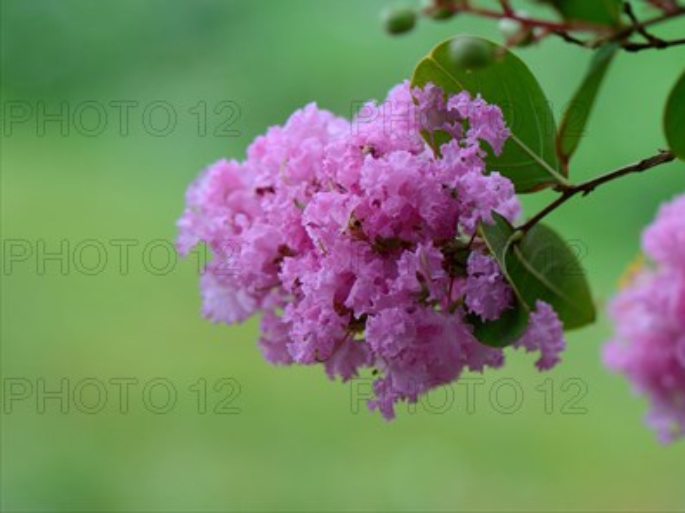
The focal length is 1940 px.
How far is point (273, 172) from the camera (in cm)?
57.2
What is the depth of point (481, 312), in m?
0.543
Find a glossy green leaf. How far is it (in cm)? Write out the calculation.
Pixel: (515, 110)
Edge pixels: (444, 42), (561, 179)
Size in the image = √((561 - 444)² + (179 - 42)²) = 180 px
Actual size ≈ 5.3 cm
Depth = focal length · actual size / size in the image = 1940 · 5.3 / 180 = 57.1 cm
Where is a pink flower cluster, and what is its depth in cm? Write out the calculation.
Pixel: (365, 243)
Edge pixels: (188, 208), (552, 309)
Size in the image = √((552 - 188)² + (309 - 208)²) = 378 px
Actual size ≈ 10.7 cm
Depth = focal length · actual size / size in the image = 1940 · 10.7 / 378 = 54.9 cm
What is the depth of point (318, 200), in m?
0.539
